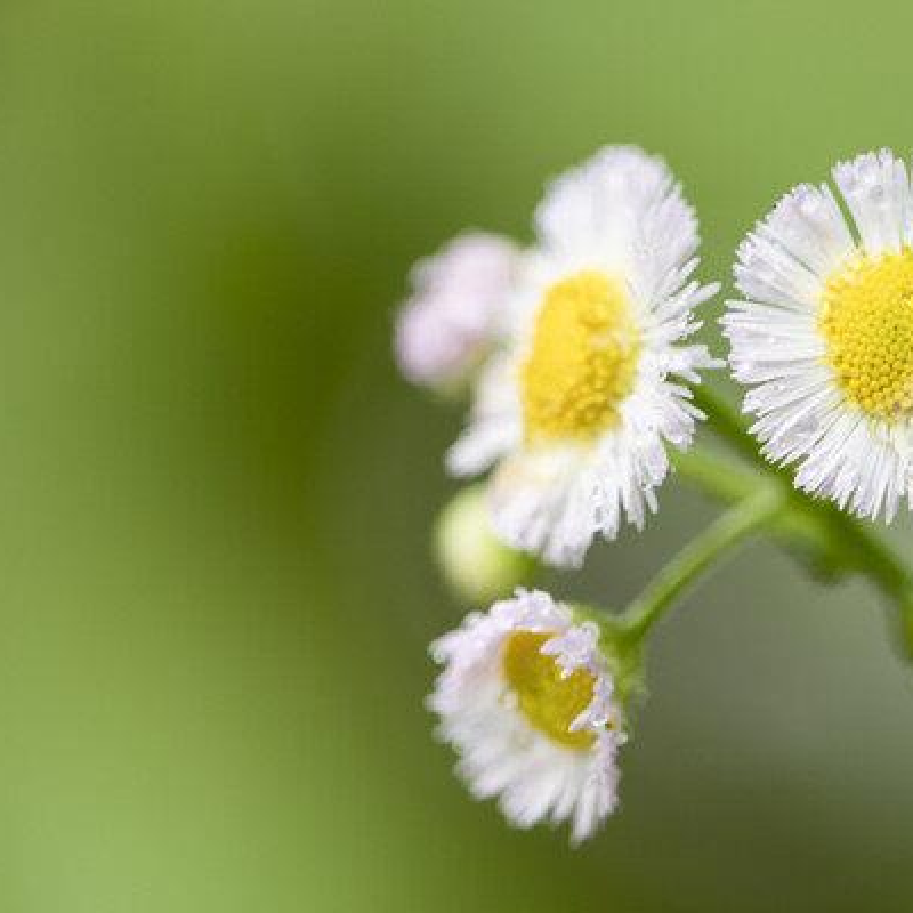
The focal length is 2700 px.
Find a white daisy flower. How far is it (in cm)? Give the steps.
Location: (590, 361)
Edge pixels: (544, 558), (640, 151)
Apparent size = √((640 − 544)² + (558 − 151)²) = 418 px
Physical size ≈ 2.0 cm
Depth = focal length × physical size / apparent size = 2700 × 2.0 / 418 = 12.9 cm
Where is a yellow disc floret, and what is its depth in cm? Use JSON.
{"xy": [902, 334], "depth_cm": 12.1}
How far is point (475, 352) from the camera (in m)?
0.148
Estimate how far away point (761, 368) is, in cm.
12.0
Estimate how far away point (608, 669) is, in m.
0.126
